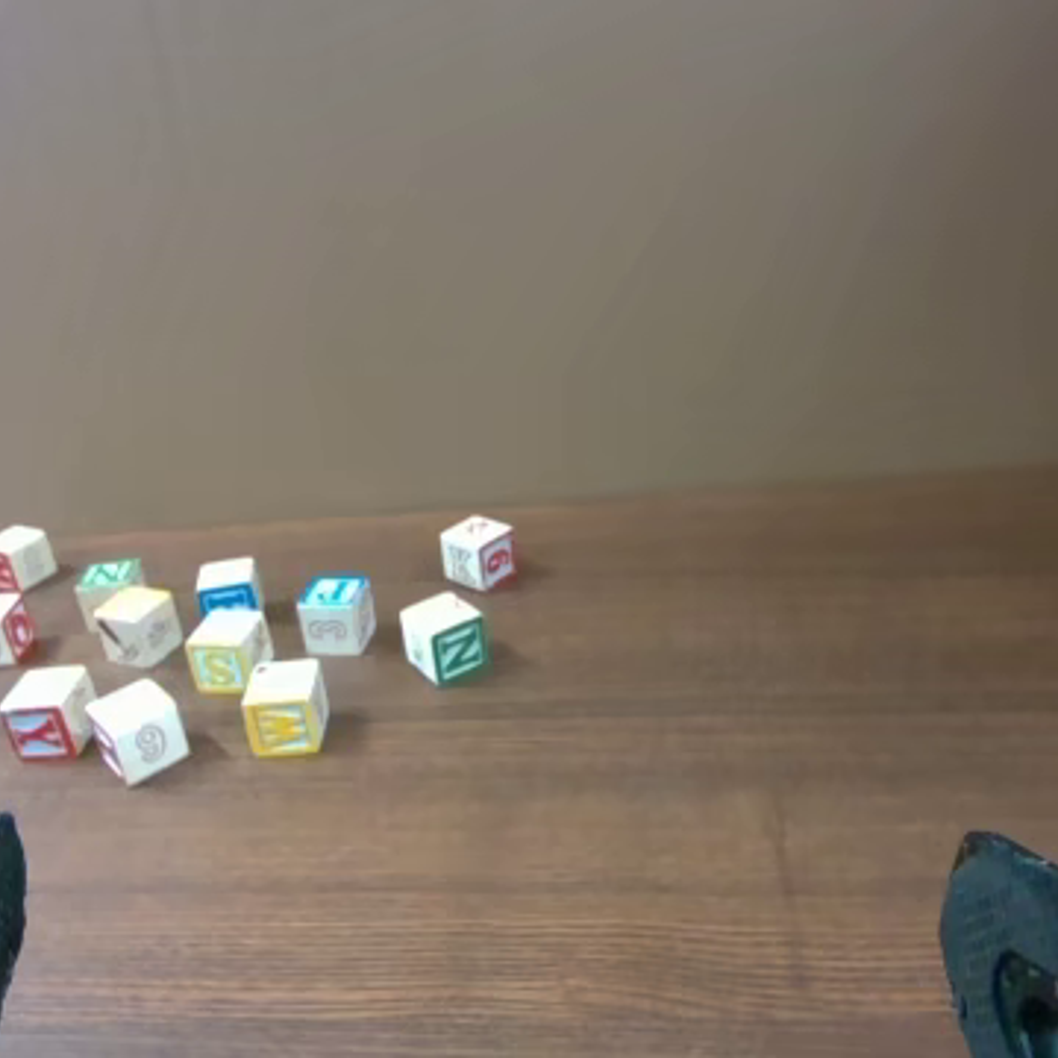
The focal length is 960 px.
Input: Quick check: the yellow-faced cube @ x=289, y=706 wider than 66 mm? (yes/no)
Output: No
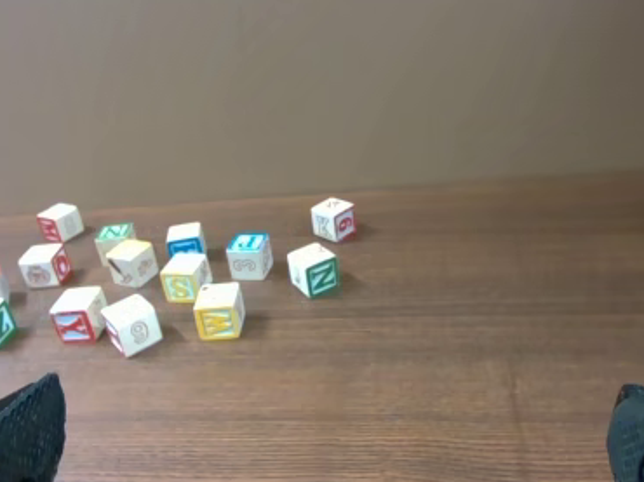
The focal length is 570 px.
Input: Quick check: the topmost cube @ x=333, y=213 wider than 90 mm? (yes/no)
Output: No
